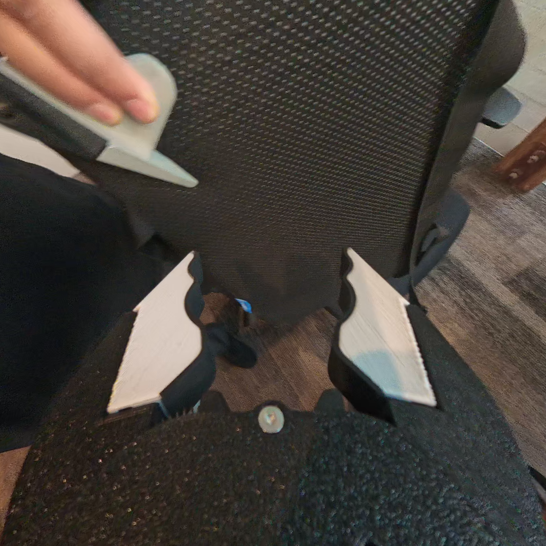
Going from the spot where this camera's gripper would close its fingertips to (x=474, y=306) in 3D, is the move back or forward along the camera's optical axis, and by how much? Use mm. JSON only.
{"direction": "forward", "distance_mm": 828}

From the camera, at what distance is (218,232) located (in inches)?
8.70

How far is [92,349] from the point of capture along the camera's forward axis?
0.29 metres

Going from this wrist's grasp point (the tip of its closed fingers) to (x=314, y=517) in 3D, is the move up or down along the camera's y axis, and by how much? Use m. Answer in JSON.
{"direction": "down", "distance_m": 0.055}

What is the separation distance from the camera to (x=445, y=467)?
0.153ft

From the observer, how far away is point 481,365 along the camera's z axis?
36.46 inches

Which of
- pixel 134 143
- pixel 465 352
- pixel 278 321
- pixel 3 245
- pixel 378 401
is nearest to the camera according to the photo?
pixel 378 401

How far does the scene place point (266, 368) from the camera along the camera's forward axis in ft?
3.57

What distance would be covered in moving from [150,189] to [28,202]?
16.6 centimetres

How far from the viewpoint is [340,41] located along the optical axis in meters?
0.14

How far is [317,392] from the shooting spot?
102.2cm

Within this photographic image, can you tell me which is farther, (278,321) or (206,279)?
(278,321)

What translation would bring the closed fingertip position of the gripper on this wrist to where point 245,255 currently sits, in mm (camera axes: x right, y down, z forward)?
(-30, -5, 102)

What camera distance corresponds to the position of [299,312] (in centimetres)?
38.6

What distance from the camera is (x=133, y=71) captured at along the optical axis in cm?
10.8

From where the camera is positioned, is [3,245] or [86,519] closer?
[86,519]

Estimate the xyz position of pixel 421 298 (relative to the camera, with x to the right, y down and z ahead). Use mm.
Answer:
(669, 116, 1031)

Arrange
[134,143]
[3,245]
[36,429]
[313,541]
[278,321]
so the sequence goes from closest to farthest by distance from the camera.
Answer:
[313,541], [134,143], [3,245], [36,429], [278,321]

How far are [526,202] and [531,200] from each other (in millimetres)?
23

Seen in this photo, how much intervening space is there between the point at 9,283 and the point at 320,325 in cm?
102.2

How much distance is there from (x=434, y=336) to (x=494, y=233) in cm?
136.1

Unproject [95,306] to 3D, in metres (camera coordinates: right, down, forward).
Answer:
(-0.225, 0.043, 0.292)

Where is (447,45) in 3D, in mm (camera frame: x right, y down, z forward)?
(113, -147, 148)

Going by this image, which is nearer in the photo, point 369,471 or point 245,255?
point 369,471

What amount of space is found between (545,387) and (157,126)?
1.42 meters

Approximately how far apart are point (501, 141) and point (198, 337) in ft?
5.57

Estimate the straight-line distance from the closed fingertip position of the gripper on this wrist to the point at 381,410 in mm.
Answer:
109
